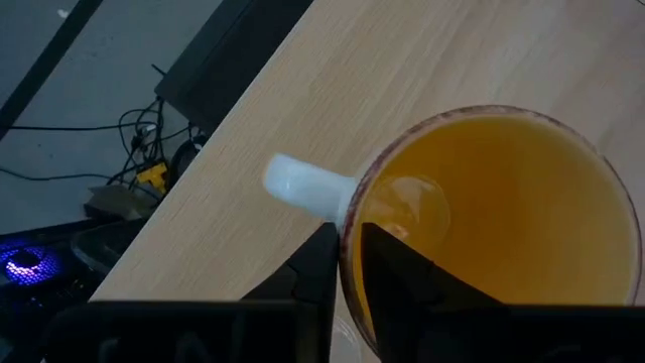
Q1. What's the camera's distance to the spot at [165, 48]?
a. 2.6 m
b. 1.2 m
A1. b. 1.2 m

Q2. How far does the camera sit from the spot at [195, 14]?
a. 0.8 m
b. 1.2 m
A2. b. 1.2 m

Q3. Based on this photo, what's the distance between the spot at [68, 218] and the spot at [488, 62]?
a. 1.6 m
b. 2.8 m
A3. a. 1.6 m

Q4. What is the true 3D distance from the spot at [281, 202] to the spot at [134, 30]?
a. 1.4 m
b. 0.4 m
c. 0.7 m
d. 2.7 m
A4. a. 1.4 m

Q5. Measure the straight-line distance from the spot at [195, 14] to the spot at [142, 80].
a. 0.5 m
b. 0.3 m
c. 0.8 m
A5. b. 0.3 m

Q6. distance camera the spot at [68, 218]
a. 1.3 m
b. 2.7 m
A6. a. 1.3 m

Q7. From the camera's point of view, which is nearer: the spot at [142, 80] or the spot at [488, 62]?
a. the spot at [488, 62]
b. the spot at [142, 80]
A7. a. the spot at [488, 62]

